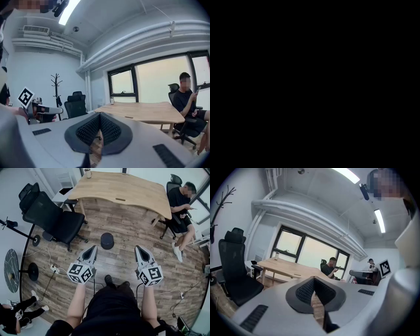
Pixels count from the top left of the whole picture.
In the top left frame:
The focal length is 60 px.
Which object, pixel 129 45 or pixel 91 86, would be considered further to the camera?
pixel 91 86

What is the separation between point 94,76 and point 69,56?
1392mm

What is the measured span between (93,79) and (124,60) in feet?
4.480

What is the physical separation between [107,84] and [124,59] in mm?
1019

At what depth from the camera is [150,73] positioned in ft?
4.163

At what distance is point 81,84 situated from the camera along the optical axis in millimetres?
2258

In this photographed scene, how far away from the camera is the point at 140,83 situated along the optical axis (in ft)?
4.746

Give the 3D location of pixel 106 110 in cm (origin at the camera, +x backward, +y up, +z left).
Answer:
(-98.4, -50.3, -2.5)

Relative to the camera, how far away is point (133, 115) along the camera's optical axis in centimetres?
66.1

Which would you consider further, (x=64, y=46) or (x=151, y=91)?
(x=64, y=46)

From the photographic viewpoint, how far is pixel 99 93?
2028 millimetres

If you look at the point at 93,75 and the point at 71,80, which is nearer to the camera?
the point at 71,80

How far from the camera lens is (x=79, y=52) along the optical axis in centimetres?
214.5

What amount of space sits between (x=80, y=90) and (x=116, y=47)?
1.979m

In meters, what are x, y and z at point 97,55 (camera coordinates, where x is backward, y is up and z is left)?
(-1.359, 0.750, 0.195)

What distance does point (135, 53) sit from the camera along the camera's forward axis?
1221 millimetres

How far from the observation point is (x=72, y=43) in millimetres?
1703
